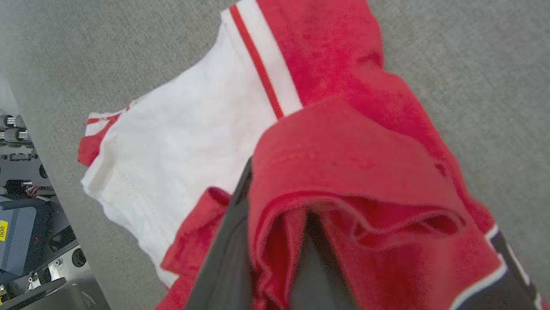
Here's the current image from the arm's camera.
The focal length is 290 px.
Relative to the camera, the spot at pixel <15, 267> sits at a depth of thirty-eight centimetres.
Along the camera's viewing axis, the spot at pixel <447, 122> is thirteen centimetres out.
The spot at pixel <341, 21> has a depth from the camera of thirteen centimetres.
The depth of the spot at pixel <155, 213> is fifteen centimetres.
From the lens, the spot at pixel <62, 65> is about eighteen centimetres away.
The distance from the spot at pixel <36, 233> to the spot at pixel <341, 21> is fifty centimetres.
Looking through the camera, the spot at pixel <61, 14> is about eighteen centimetres away.
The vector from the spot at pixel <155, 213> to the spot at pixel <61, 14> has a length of sixteen centimetres.
